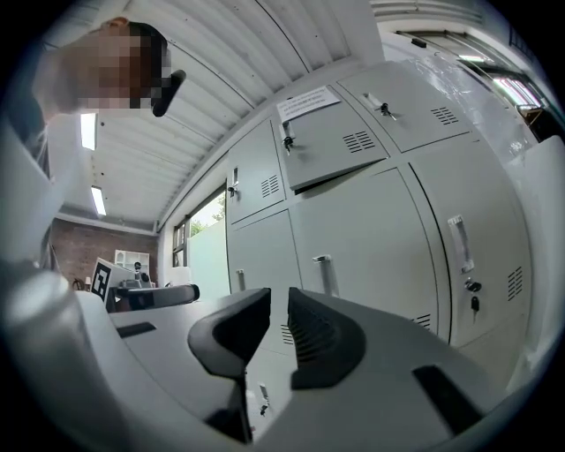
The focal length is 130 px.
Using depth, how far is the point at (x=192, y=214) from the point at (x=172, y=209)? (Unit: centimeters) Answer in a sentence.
The vector from the point at (x=192, y=214) to the point at (x=172, y=209) has a length of 54.2 centimeters.

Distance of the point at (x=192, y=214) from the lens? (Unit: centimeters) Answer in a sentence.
Measured from the camera, the point at (x=192, y=214) is 265.9 centimeters away.

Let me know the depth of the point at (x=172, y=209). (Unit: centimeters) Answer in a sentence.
Relative to the camera, the point at (x=172, y=209) sits at a depth of 255.3 centimeters.

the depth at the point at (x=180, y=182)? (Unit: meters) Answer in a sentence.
From where the picture was taken, the point at (x=180, y=182) is about 2.117 meters away.

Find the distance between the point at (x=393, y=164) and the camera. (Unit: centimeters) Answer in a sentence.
From the viewpoint of this photo, the point at (x=393, y=164) is 23.5 centimeters away.

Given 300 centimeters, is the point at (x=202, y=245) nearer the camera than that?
yes

